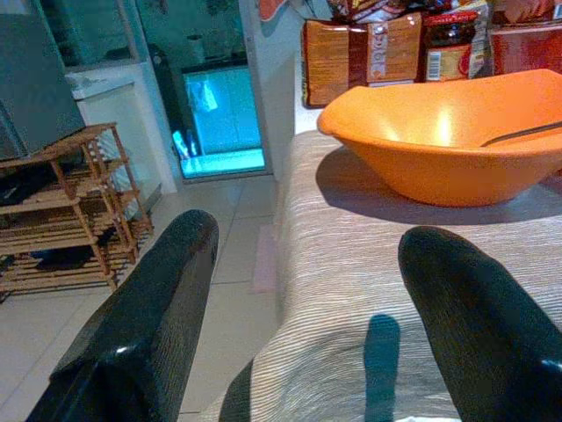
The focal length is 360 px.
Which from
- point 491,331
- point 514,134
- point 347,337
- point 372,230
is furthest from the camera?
point 514,134

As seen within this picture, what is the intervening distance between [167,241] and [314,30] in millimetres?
519

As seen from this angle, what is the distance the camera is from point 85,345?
0.193 ft

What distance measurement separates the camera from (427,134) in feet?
1.006

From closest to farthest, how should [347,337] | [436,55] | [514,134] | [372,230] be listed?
[347,337], [372,230], [514,134], [436,55]

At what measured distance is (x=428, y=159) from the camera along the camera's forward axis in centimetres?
18.2

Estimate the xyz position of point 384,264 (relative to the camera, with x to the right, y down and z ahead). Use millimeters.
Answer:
(52, 29, 191)

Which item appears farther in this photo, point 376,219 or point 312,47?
point 312,47

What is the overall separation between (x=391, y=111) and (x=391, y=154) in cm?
14.2

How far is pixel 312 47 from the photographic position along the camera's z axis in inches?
20.99

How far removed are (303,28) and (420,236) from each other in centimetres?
51.1

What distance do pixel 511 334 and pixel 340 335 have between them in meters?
0.111

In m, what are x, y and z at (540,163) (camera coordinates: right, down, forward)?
(0.123, -0.022, 0.173)

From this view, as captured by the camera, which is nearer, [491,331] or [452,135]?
[491,331]

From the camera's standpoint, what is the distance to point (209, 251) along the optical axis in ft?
0.313

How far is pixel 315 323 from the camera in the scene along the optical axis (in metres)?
0.165

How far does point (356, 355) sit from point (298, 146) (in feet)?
0.898

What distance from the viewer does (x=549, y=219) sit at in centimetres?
20.5

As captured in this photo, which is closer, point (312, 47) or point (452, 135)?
point (452, 135)

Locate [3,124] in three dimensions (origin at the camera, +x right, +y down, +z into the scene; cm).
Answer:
(-93.1, -28.1, 117.3)

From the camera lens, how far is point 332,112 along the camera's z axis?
0.936 ft

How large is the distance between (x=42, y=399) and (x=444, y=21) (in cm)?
54.2

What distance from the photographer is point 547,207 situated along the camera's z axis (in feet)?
0.712
